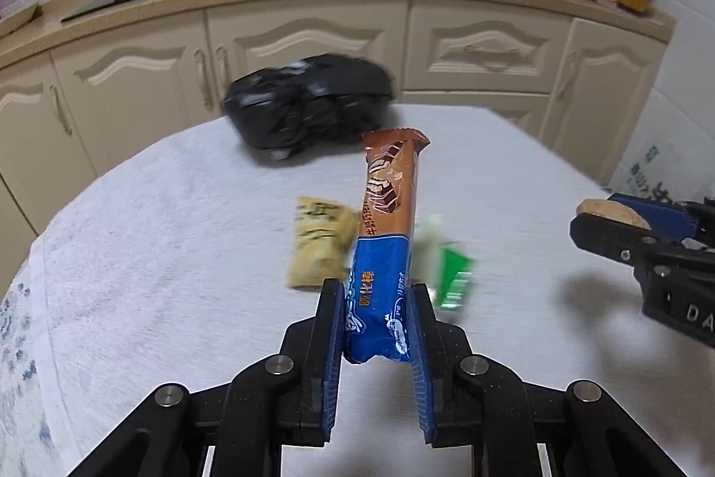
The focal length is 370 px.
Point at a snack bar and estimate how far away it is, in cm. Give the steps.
Position in the image: (384, 242)
Edges: (355, 243), (411, 248)
Size in pixels = √((411 - 355)² + (248 - 243)²) = 56 px
Actual size ≈ 2.0 cm
Depth = focal length · actual size / size in pixels = 370 · 2.0 / 56 = 13.2 cm
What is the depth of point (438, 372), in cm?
7.7
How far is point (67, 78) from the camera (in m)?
0.61
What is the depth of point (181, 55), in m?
0.67
